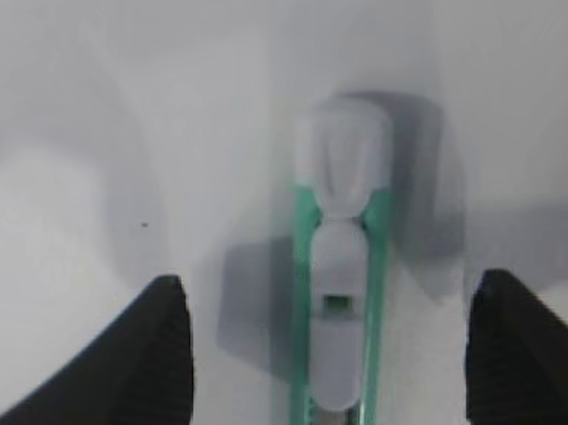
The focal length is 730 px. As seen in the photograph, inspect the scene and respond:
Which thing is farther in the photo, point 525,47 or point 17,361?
point 17,361

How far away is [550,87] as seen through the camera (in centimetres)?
11.6

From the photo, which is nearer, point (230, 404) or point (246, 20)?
point (246, 20)

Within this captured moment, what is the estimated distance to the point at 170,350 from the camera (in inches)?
4.26

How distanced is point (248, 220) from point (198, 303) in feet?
0.059

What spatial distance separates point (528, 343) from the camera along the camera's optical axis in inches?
3.64

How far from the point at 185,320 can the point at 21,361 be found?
0.134 ft

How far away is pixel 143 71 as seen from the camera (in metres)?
0.120

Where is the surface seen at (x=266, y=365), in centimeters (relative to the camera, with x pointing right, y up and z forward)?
(-0.3, -2.8, 13.7)

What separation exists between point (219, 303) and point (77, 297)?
0.98 inches

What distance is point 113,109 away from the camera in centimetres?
12.2

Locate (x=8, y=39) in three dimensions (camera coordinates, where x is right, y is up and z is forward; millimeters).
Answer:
(-44, 28, 120)

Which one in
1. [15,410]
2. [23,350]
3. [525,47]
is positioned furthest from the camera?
[23,350]

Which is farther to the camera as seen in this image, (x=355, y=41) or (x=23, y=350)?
(x=23, y=350)

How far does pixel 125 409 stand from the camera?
0.296ft

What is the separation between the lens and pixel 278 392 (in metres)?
0.139

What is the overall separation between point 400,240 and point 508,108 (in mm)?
29

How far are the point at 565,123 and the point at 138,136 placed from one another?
0.232 ft

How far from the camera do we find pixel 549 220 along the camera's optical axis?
0.124m

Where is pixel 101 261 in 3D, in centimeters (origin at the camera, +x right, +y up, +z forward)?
(-3.2, -0.8, 13.2)

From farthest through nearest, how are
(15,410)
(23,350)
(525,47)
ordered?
1. (23,350)
2. (525,47)
3. (15,410)

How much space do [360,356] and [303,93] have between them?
4.4cm

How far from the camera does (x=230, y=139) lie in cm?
12.3
